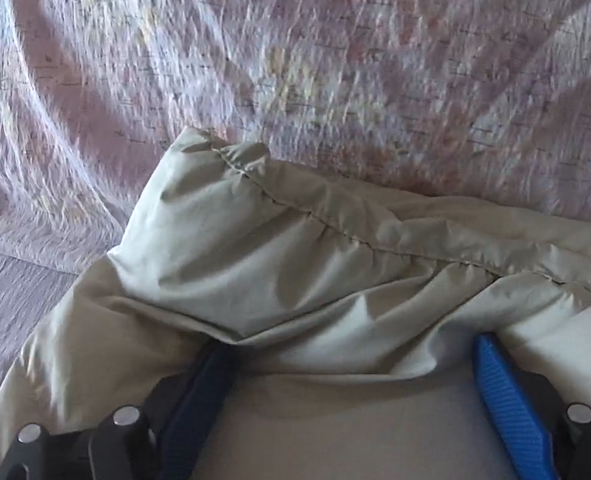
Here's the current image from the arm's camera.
### Of the two, the spot at pixel [99, 130] and the spot at pixel [487, 102], which is closest to the camera? Tell me briefly.
That would be the spot at pixel [487, 102].

### nearer the camera? the spot at pixel [284, 147] or the spot at pixel [347, 305]
Tell me briefly.
The spot at pixel [347, 305], it seems.

### Between the spot at pixel [487, 102] and the spot at pixel [347, 305], what's the distance in inches? Tell me briefly.
I'd say 3.5 in.

